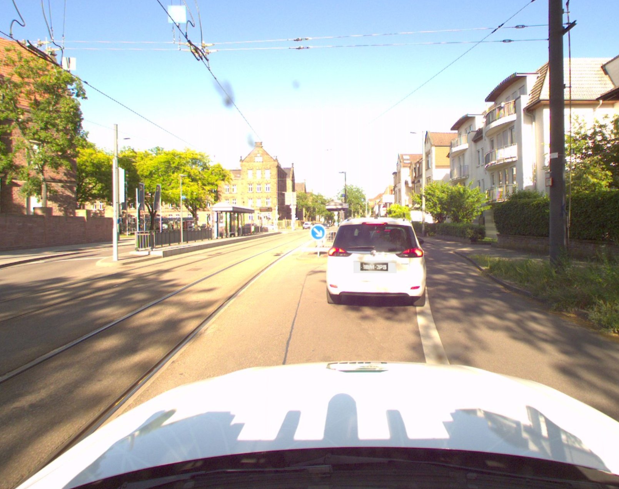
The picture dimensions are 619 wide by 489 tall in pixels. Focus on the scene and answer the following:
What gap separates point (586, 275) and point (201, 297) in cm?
732

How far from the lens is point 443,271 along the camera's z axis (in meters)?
11.3

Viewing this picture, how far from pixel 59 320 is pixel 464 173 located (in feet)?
113

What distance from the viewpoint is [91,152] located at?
59146 mm

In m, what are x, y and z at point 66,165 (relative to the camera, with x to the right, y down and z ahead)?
(-20.59, -6.83, 34.41)

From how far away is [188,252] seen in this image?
21352mm

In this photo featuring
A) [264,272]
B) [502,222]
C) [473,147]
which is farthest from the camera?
[473,147]

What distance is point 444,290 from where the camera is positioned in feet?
27.1

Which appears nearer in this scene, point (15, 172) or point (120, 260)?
point (120, 260)

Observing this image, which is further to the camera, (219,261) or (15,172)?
(15,172)

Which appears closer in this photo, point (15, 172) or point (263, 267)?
point (263, 267)

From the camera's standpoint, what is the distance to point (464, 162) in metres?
34.2

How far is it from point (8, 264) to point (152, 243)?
5177 mm

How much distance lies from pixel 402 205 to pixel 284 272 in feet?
161

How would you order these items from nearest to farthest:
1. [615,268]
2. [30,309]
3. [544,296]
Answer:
[615,268] → [544,296] → [30,309]

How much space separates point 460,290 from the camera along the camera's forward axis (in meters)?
8.20

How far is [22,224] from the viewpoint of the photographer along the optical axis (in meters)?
25.2

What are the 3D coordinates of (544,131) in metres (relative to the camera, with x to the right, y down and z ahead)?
(14.83, -7.02, 21.46)

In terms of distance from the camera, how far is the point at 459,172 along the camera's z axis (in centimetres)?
3609

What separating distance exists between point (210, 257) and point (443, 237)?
18190 millimetres

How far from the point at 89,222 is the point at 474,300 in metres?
33.2

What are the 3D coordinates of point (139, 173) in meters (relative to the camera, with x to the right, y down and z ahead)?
(-23.17, -9.88, 54.48)

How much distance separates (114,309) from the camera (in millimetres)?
7478
